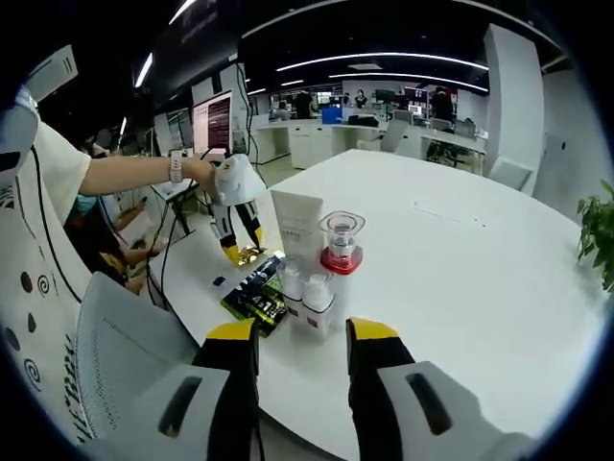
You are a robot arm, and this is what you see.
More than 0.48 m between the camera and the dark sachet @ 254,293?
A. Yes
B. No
B
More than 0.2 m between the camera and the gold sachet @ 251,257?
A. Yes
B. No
A
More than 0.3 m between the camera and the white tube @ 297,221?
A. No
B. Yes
A
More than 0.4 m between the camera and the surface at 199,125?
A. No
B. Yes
B
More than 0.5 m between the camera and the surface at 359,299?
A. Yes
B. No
B
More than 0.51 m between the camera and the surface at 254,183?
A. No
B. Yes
A
